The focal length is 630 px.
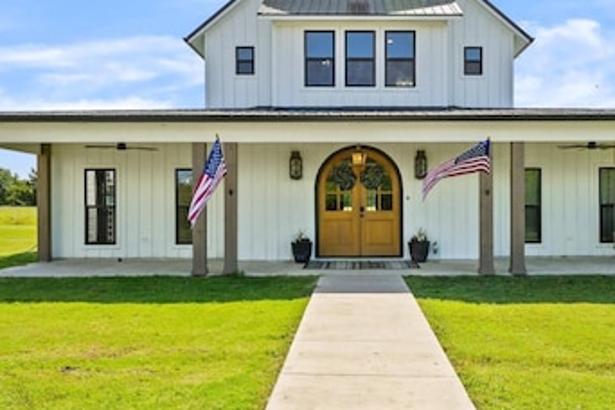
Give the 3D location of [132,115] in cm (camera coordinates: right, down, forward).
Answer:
(-318, -164, 1198)

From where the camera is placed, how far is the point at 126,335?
760 centimetres

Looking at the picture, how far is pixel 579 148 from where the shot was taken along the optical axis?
46.3 ft

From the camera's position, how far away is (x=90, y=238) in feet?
50.3

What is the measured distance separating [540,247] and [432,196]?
9.36 feet

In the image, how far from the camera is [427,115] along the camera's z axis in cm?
1156

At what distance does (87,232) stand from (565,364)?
12159 mm

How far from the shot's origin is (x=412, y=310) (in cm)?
848

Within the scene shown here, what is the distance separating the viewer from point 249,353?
21.6 feet

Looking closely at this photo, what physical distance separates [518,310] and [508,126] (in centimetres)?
437

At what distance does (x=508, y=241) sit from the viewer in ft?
46.7

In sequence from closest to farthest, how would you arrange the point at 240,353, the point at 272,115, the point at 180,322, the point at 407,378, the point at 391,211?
the point at 407,378, the point at 240,353, the point at 180,322, the point at 272,115, the point at 391,211

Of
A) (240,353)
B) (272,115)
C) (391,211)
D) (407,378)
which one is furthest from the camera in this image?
(391,211)

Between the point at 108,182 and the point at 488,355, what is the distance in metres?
11.2

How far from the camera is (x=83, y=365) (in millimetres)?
6235

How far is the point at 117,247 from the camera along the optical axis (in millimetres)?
15203

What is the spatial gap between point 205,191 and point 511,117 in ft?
18.6

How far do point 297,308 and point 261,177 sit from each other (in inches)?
241

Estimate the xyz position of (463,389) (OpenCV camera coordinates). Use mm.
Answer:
(1303, 1538, 5158)

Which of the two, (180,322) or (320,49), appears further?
(320,49)

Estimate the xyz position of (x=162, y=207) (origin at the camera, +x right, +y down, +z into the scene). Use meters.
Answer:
(-3.30, 0.06, 15.01)

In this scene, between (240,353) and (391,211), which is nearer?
(240,353)

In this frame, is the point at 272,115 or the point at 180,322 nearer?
the point at 180,322
